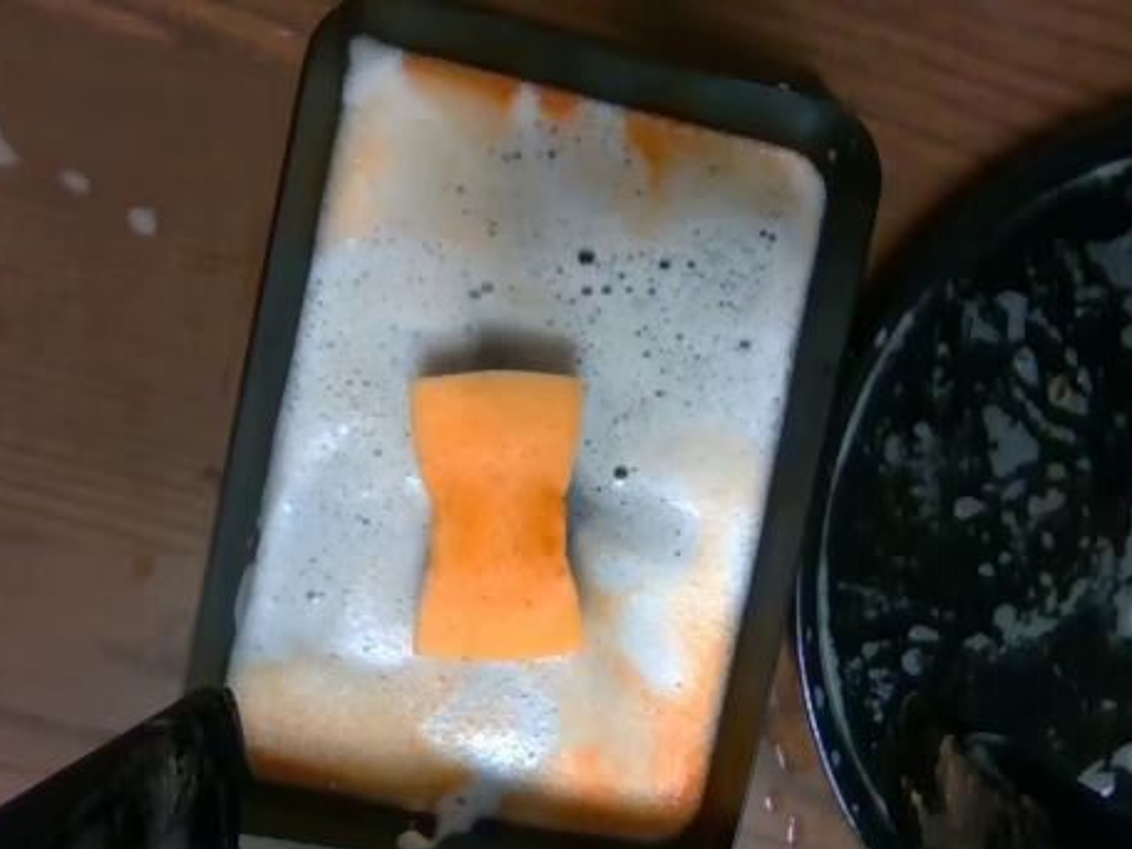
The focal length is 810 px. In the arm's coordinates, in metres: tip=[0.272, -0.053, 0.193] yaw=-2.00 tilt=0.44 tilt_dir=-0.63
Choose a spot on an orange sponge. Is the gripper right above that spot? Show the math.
Orange sponge: pixel (500, 517)
Spot straight below the gripper: (514, 535)
Gap right in the image ~ -0.005 m
Gap up in the image ~ 0.006 m
Image right, in the arm's axes = (cos(yaw), sin(yaw)) = (cos(-2.00), sin(-2.00)) = (-0.416, -0.909)
Image up, in the arm's axes = (-sin(yaw), cos(yaw)) = (0.909, -0.416)
Move = gap right * image right + gap up * image up = -0.005 * (-0.416, -0.909) + 0.006 * (0.909, -0.416) = (0.008, 0.002) m
Target = tip + move = (0.272, -0.053) + (0.008, 0.002) = (0.280, -0.051) m
Distance to move = sqrt(0.008**2 + 0.002**2) = 0.008 m
Lined up (within 0.02 m)? 0.008 < 0.02, so yes
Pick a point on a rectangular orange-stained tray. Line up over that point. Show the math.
Rectangular orange-stained tray: pixel (830, 373)
Spot straight below the gripper: (514, 535)
Gap right in the image ~ 0.114 m
Gap up in the image ~ 0.056 m
Image right, in the arm's axes = (cos(yaw), sin(yaw)) = (cos(-2.00), sin(-2.00)) = (-0.416, -0.909)
Image up, in the arm's axes = (-sin(yaw), cos(yaw)) = (0.909, -0.416)
Move = gap right * image right + gap up * image up = 0.114 * (-0.416, -0.909) + 0.056 * (0.909, -0.416) = (0.003, -0.127) m
Target = tip + move = (0.272, -0.053) + (0.003, -0.127) = (0.275, -0.180) m
Distance to move = sqrt(0.003**2 + (-0.127)**2) = 0.127 m
Lined up to begin with (within 0.02 m)? 0.127 >= 0.02, so no
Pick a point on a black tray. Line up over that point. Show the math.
Black tray: pixel (1081, 497)
Spot straight below the gripper: (514, 535)
Gap right in the image ~ 0.217 m
Gap up in the image ~ 0.011 m
Image right, in the arm's axes = (cos(yaw), sin(yaw)) = (cos(-2.00), sin(-2.00)) = (-0.416, -0.909)
Image up, in the arm's axes = (-sin(yaw), cos(yaw)) = (0.909, -0.416)
Move = gap right * image right + gap up * image up = 0.217 * (-0.416, -0.909) + 0.011 * (0.909, -0.416) = (-0.080, -0.202) m
Target = tip + move = (0.272, -0.053) + (-0.080, -0.202) = (0.192, -0.255) m
Distance to move = sqrt((-0.080)**2 + (-0.202)**2) = 0.217 m
Lined up to begin with (within 0.02 m)? 0.217 >= 0.02, so no
